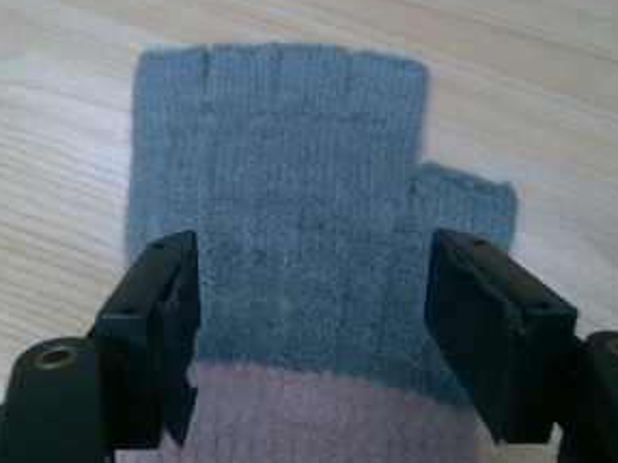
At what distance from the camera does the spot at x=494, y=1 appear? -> 16.6 cm
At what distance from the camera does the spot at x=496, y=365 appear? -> 7.4 cm
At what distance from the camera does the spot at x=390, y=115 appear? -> 14.6 cm
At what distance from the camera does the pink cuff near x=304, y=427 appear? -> 9.7 cm
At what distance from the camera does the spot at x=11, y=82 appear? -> 14.8 cm
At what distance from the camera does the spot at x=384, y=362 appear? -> 10.2 cm
